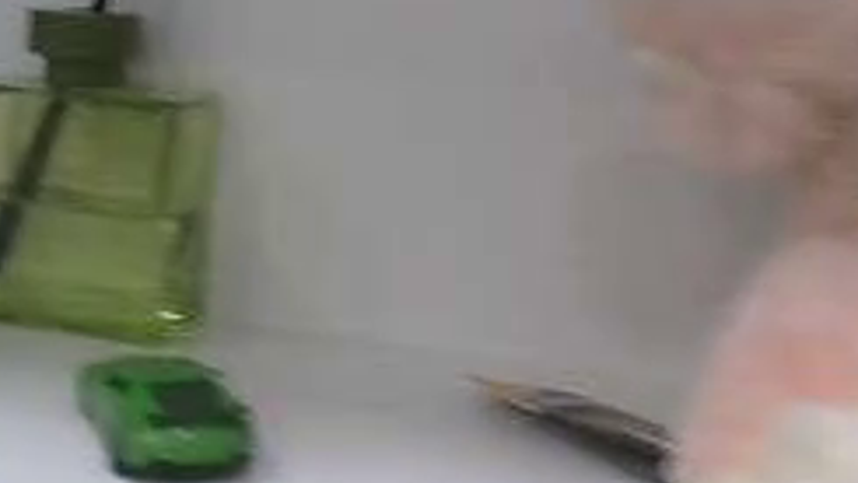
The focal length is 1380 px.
[request] Tell me how wide the tiny green toy car is.
A) 12 mm
B) 91 mm
C) 46 mm
D) 23 mm
[reply] C) 46 mm
[request] If I drew a straight line from the tiny green toy car to the green diffuser bottle, how long would it be?
A) 305 mm
B) 75 mm
C) 151 mm
D) 616 mm
[reply] C) 151 mm
[request] Work out whether the green diffuser bottle or the tiny green toy car is the more distant one.
A) the tiny green toy car
B) the green diffuser bottle
[reply] B) the green diffuser bottle
